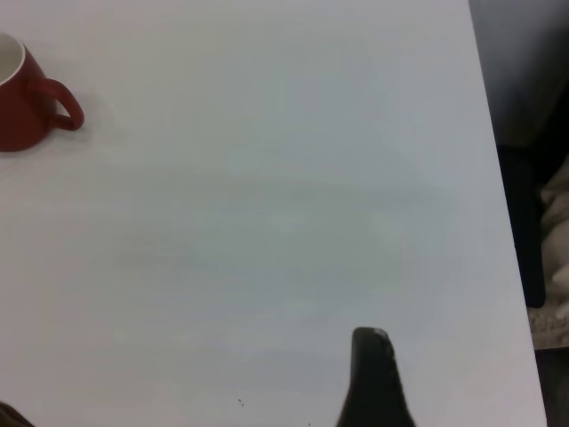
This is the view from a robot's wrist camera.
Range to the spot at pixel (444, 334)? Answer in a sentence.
The spot at pixel (444, 334) lies at roughly 48.1 centimeters from the camera.
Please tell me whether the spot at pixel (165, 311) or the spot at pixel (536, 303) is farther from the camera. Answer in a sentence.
Looking at the spot at pixel (165, 311) and the spot at pixel (536, 303), the one further back is the spot at pixel (536, 303).
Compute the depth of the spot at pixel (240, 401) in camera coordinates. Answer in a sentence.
Seen from the camera, the spot at pixel (240, 401) lies at a depth of 44.4 centimeters.
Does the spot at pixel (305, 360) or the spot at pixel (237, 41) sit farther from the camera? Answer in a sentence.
Of the spot at pixel (305, 360) and the spot at pixel (237, 41), the one sitting further away is the spot at pixel (237, 41).
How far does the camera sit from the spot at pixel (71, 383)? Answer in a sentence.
The spot at pixel (71, 383) lies at roughly 44.4 centimeters from the camera.
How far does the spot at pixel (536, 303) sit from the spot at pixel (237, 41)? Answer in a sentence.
The spot at pixel (536, 303) lies at a distance from the spot at pixel (237, 41) of about 59.1 centimeters.
